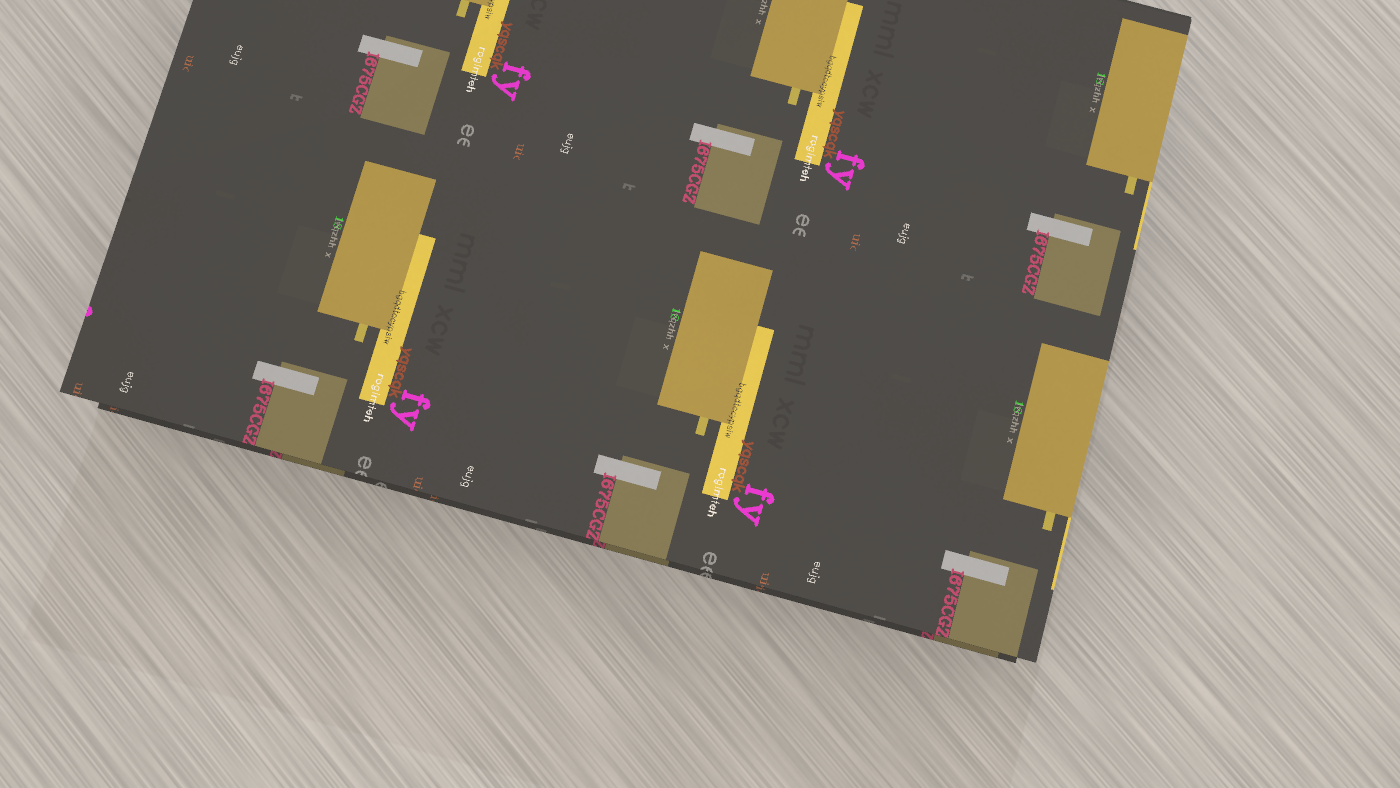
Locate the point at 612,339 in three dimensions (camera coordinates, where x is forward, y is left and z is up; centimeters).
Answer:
(33.0, 1.7, 1.1)

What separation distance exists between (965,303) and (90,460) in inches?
7.07

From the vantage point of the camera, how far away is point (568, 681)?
1.119 ft

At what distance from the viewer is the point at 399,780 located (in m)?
0.338

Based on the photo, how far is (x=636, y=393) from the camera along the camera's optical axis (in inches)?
12.92

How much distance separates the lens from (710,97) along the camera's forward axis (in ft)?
1.108

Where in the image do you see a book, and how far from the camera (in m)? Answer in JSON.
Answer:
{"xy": [660, 274], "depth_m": 0.332}

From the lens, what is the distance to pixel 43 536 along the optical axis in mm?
346

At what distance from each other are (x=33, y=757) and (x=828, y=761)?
0.518 ft

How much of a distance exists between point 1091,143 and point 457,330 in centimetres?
13.0

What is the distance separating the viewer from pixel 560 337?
330 millimetres

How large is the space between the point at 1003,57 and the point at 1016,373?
6.4 centimetres

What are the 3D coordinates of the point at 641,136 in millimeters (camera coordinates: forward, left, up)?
(336, 12, 51)

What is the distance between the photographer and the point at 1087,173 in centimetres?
33.5

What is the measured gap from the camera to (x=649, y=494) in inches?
12.80
